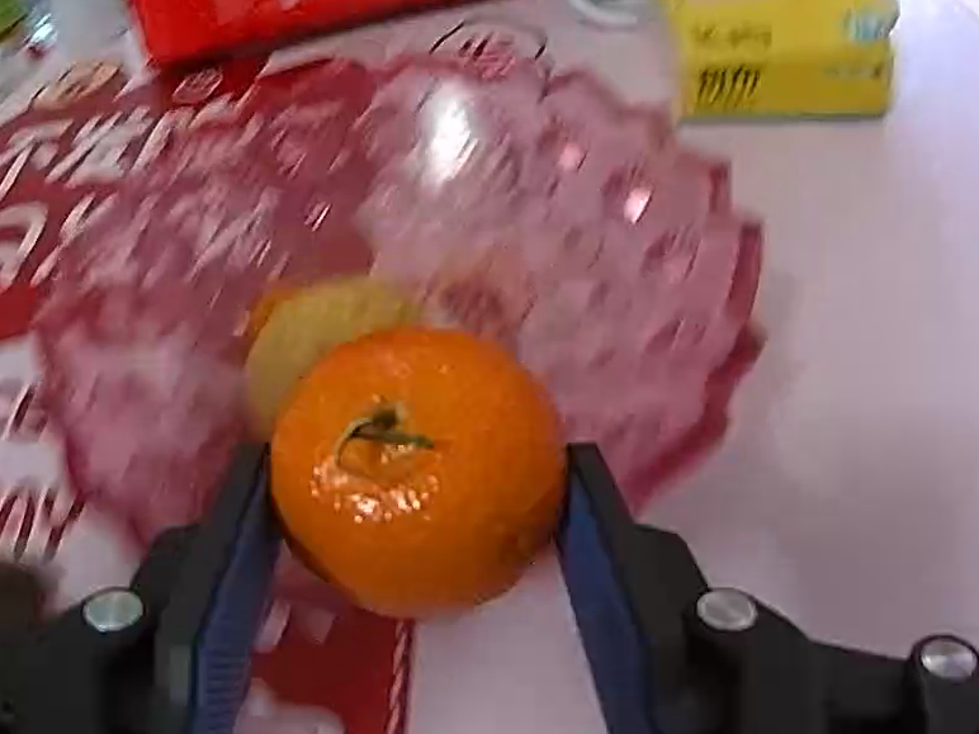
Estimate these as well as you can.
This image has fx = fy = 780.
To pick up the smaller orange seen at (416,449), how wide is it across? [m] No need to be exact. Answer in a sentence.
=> A grasp on the smaller orange seen at (416,449) requires a jaw opening of about 0.04 m.
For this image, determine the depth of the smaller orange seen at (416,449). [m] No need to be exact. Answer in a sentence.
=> The z-distance from the camera to the smaller orange seen at (416,449) is 0.10 m.
